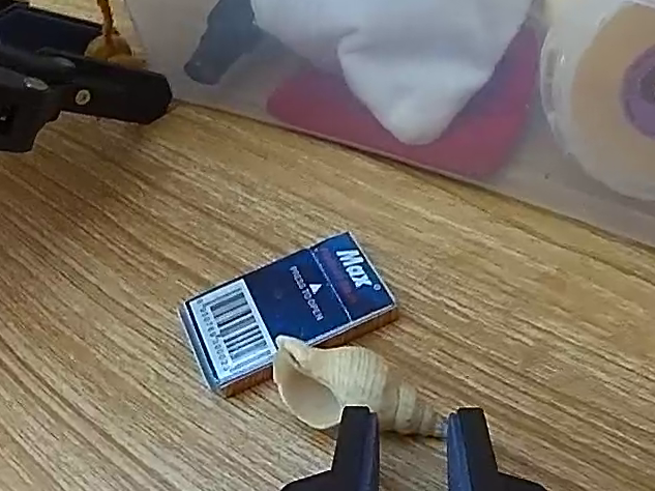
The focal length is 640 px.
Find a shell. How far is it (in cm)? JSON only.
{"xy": [320, 380], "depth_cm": 13.5}
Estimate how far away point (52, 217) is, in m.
0.184
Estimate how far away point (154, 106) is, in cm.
20.4
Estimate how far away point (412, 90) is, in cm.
16.3
